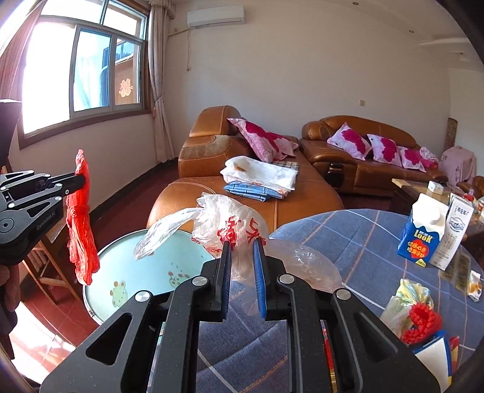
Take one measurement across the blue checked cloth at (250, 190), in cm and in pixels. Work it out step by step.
Actual size ~ 28.0 cm
Opposite edges: (227, 185), (282, 198)
Size in pixels = sqrt((282 - 227)**2 + (198 - 185)**2) = 57 px
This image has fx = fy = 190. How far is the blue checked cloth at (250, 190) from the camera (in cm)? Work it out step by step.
Depth = focal length * actual size / size in pixels = 190 * 28.0 / 57 = 93.3 cm
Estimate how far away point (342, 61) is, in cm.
183.6
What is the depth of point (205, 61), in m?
2.063
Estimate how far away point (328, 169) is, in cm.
161.8
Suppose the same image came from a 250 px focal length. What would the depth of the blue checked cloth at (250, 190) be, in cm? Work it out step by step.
Depth = focal length * actual size / size in pixels = 250 * 28.0 / 57 = 122.8 cm
